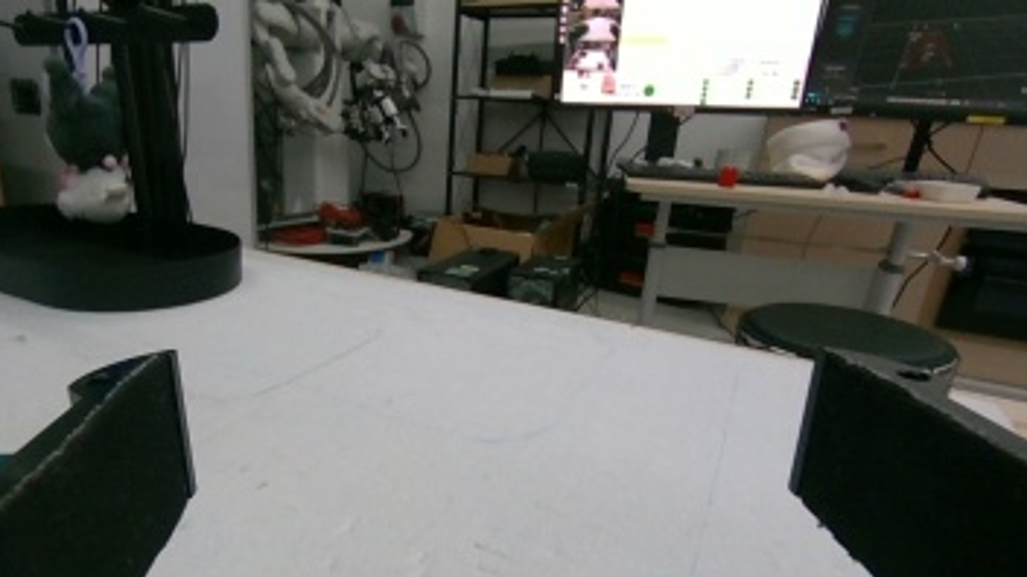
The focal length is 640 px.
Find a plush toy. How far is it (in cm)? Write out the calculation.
Pixel: (86, 115)
Opposite edges: (79, 82), (96, 221)
Apparent span = √((96 - 79)² + (221 - 82)²) = 140 px
Physical span ≈ 10.8 cm
Distance = focal length · physical span / apparent span = 640 · 10.8 / 140 = 49.4 cm
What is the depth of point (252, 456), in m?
0.255
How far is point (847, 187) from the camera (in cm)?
141.3
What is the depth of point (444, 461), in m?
0.256
